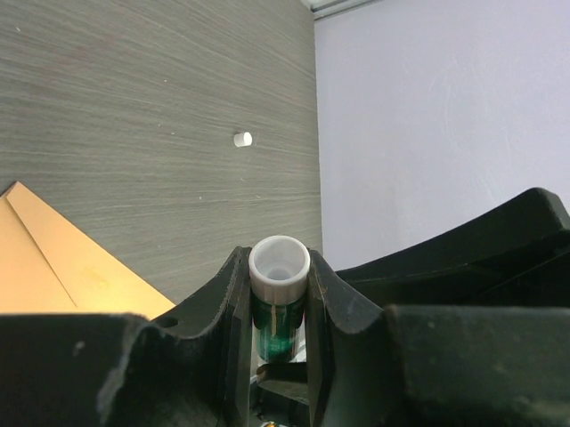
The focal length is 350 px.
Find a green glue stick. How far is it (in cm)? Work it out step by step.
Pixel: (280, 260)
Edge pixels: (252, 298), (303, 298)
Apparent size = 303 − 252 = 51 px
Actual size ≈ 1.7 cm
Depth = focal length × actual size / apparent size = 350 × 1.7 / 51 = 11.7 cm
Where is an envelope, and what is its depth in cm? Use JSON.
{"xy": [56, 270], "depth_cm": 31.4}
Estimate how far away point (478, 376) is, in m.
0.031
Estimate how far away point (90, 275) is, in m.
0.340
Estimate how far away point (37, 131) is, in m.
0.306
